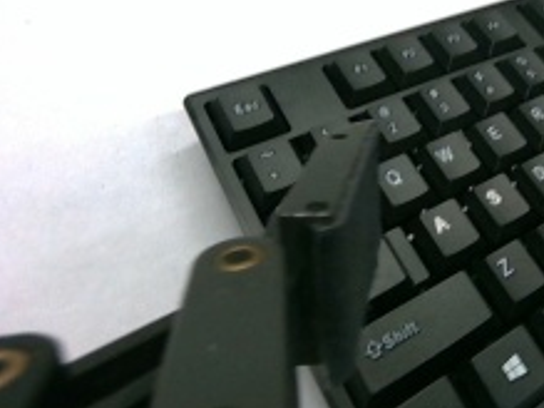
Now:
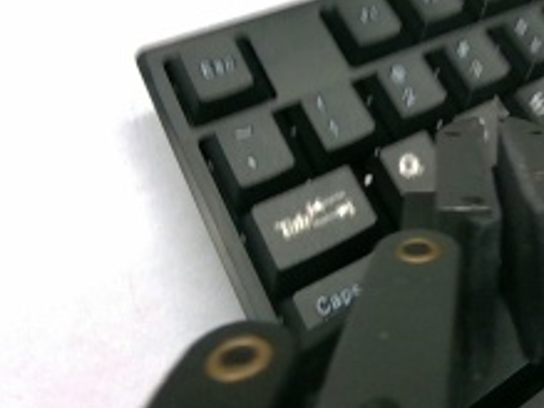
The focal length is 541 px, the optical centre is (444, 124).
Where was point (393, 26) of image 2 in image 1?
[380, 77]
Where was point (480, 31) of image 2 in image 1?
[447, 79]
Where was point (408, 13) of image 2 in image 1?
[391, 67]
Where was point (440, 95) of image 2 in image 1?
[417, 127]
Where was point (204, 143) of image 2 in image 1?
[237, 161]
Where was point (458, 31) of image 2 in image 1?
[430, 80]
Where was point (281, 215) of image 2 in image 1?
hidden
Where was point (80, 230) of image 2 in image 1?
[135, 235]
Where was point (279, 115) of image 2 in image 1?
[294, 142]
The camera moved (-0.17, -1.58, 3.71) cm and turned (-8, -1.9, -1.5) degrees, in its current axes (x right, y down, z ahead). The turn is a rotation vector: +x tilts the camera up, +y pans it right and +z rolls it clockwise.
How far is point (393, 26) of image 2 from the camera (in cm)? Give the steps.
Match in image 1: (380, 77)
Lens distortion: small
With the camera's turn undone = (380, 77) rotated by (8, 1.9, 1.5) degrees = (399, -2)
Parallax in y = -2 - 26 = -28 px
Pixels from centre = -2 - 124 = -126 px
Depth = (focal length * move down - pixels from centre * move ahead) / parallax = (541 * (-1.58) - (-126) * 3.71) / (-28) = (-854.78 - (-467.46)) / (-28) = -387.32 / (-28) = 13.8 cm
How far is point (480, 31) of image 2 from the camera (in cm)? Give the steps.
Match in image 1: (447, 79)
Lens distortion: small
With the camera's turn undone = (447, 79) rotated by (8, 1.9, 1.5) degrees = (467, 2)
Parallax in y = 2 - 31 = -29 px
Pixels from centre = 2 - 124 = -122 px
Depth = (focal length * move down - pixels from centre * move ahead) / parallax = (541 * (-1.58) - (-122) * 3.71) / (-29) = (-854.78 - (-452.62)) / (-29) = -402.16 / (-29) = 13.9 cm
